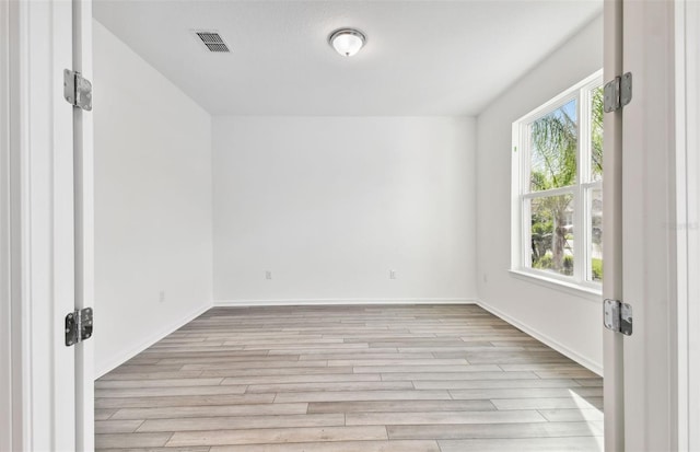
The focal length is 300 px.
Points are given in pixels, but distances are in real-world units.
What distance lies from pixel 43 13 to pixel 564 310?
3.48m

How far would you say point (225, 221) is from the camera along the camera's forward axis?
14.1 ft

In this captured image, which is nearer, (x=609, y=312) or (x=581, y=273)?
(x=609, y=312)

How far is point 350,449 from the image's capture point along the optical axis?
1554 mm

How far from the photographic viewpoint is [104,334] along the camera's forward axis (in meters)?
2.37

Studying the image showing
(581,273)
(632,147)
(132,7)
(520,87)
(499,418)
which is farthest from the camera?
(520,87)

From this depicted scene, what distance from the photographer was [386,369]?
2.40 metres

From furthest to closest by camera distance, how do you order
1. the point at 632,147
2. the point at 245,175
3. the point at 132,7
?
the point at 245,175 → the point at 132,7 → the point at 632,147

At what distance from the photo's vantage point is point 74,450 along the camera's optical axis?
798mm

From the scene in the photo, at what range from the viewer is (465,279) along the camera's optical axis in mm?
4379

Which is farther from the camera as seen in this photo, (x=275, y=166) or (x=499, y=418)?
(x=275, y=166)

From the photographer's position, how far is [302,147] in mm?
4332

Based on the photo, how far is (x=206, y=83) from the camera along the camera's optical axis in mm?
3289

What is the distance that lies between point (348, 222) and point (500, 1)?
2952 millimetres

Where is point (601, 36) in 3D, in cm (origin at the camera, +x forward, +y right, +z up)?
(223, 188, 142)

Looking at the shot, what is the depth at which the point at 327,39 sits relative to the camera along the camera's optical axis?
2.50 metres

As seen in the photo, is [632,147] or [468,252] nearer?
[632,147]

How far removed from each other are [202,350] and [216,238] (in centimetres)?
188

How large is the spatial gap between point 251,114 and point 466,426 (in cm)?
425

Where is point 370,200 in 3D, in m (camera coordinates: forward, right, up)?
(4.38, 0.30, 0.37)

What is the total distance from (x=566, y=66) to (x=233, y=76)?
3127mm

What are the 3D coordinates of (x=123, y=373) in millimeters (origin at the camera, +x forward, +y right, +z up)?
(2352, -1790, -1164)

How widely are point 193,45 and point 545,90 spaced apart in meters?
3.24
